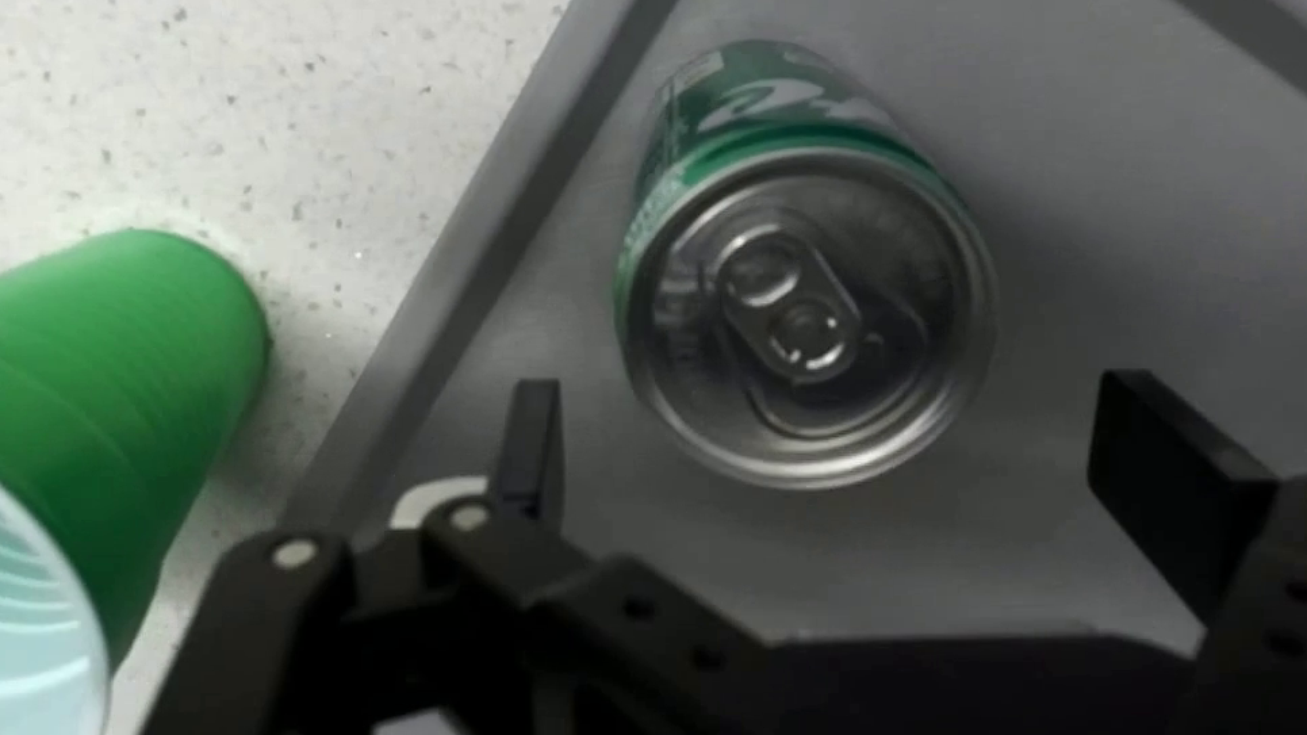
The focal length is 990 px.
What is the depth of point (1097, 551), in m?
0.280
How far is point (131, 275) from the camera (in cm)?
22.1
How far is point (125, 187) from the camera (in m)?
0.249
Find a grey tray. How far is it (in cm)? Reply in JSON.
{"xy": [1207, 133], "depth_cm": 23.5}
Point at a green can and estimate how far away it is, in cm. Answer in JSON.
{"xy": [804, 271], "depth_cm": 13.9}
